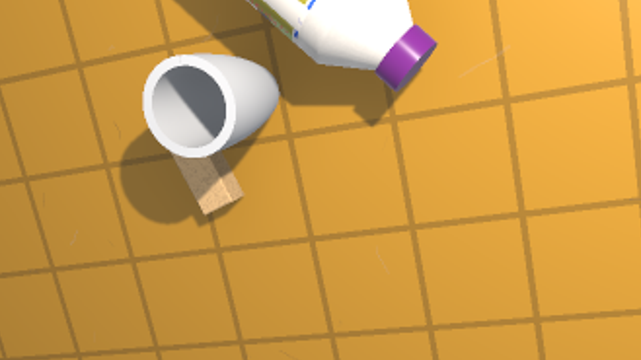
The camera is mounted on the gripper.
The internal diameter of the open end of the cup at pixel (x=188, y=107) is 3.7 cm.
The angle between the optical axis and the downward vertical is 22°.
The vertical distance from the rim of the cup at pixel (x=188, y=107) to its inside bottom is 7.1 cm.
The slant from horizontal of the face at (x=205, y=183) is 0°.
